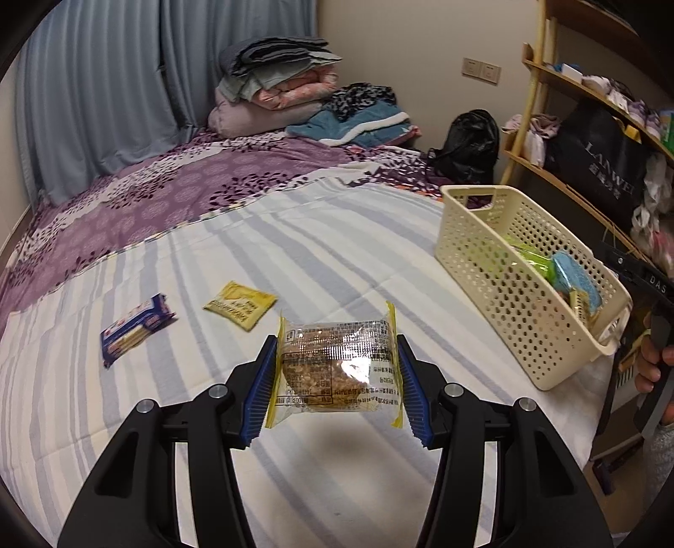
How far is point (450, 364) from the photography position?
0.24m

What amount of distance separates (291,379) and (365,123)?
119.9cm

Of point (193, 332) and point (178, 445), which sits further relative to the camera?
point (193, 332)

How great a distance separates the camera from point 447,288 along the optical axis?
12.50 inches

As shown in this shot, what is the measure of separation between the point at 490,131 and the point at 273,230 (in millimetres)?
805

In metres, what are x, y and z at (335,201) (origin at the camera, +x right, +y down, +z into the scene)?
(0.002, -0.156, 0.527)

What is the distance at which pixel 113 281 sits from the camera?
392 mm

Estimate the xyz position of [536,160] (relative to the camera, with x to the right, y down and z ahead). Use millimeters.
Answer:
(580, -333, 517)

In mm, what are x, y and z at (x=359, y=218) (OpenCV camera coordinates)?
(46, -104, 452)

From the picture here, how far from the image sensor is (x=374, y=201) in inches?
20.42

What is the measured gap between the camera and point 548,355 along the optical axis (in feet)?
0.61

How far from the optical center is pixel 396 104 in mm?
1104

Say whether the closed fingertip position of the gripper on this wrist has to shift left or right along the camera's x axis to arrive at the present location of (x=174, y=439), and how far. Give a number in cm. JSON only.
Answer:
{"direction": "left", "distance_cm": 5.1}

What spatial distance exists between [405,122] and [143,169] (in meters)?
1.27

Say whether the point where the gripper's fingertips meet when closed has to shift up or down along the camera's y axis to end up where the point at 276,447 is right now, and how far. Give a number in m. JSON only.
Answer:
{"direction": "down", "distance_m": 0.108}

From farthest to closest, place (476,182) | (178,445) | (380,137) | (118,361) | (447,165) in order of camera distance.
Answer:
1. (380,137)
2. (447,165)
3. (476,182)
4. (118,361)
5. (178,445)

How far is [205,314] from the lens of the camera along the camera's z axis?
11.22 inches

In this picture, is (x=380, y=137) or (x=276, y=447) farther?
(x=380, y=137)

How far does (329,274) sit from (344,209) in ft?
0.64

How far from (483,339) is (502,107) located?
999mm

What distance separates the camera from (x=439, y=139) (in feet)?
3.38

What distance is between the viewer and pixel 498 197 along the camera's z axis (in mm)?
353

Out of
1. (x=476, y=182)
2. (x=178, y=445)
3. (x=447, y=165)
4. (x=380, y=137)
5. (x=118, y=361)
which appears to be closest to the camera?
(x=178, y=445)

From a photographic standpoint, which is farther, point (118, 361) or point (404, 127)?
point (404, 127)

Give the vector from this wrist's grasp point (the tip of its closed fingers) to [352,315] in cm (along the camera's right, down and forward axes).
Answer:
(2.1, 0.8, 15.6)

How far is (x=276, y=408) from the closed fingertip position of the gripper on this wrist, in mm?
47

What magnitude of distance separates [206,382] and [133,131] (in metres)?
1.39
